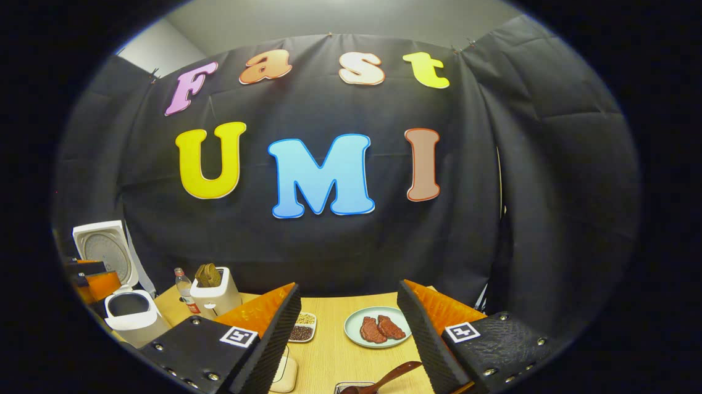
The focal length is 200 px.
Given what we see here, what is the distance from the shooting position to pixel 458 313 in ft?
0.26

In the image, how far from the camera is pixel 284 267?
65.7cm

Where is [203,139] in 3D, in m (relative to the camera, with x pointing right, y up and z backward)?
(-0.569, 0.261, -0.577)

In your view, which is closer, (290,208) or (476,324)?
(476,324)

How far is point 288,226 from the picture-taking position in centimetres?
65.3

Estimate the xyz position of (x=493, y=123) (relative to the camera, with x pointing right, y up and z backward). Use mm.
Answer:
(586, 345, -600)

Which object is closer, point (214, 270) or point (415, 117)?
point (214, 270)

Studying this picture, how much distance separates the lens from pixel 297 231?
0.66 metres

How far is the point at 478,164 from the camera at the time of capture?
0.67 metres

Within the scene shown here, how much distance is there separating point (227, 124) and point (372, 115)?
0.55 m

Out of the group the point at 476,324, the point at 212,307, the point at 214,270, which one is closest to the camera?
the point at 476,324

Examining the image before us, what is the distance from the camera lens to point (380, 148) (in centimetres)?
68.8

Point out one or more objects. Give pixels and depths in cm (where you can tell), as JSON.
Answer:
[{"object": "pale green plate", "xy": [354, 330], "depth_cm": 44.5}, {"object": "small metal tray", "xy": [337, 391]}]

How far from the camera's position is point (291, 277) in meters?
0.66

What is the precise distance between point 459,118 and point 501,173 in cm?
31.8

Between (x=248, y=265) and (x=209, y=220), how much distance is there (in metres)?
0.24

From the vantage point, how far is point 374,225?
0.70m

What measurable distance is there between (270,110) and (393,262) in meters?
0.81
